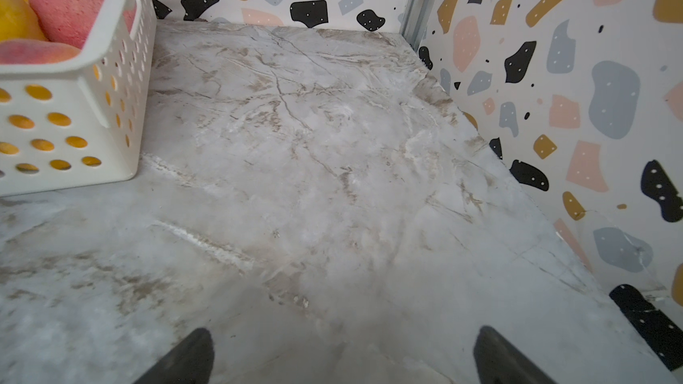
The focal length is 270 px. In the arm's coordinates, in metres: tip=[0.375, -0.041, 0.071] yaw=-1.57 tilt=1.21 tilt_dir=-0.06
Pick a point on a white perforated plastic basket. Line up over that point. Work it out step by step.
White perforated plastic basket: at (62, 113)
Where the gripper would land: (329, 376)
Offset right in the image: about -0.146 m
Offset up in the image: about 0.089 m
Image right, in the arm's axes = (cos(yaw), sin(yaw)) = (cos(-1.57), sin(-1.57)) = (0.001, -1.000)
Image up, in the arm's axes = (-sin(yaw), cos(yaw)) = (1.000, 0.001)
Move = offset right * image right + offset up * image up = -0.146 * (0.001, -1.000) + 0.089 * (1.000, 0.001) = (0.089, 0.146) m
New position = tip + move = (0.375, -0.041) + (0.089, 0.146) = (0.464, 0.105) m
Length of the move = sqrt(0.089^2 + 0.146^2) = 0.171 m
Lined up before moving (within 0.02 m)? 0.171 >= 0.02, so no
